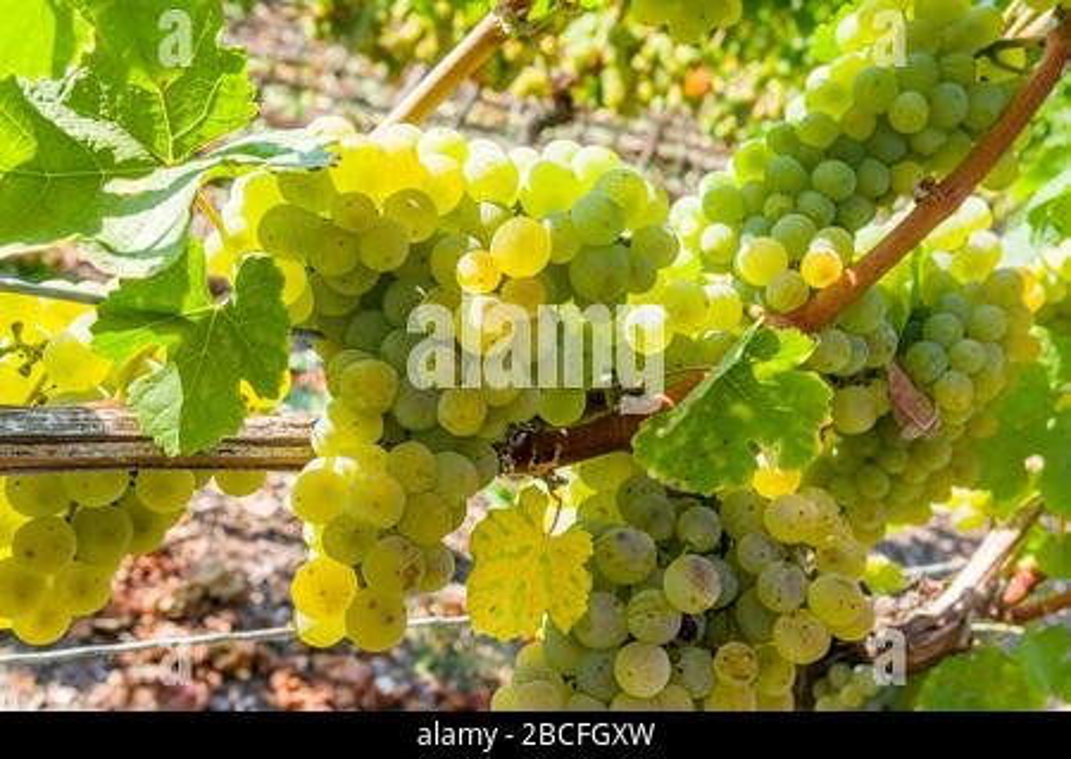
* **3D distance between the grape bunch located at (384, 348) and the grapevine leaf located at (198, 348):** 1.9 in
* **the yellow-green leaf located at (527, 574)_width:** 1.3 in
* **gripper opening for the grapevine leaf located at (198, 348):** 2.0 in
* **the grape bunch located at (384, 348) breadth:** 4.3 in
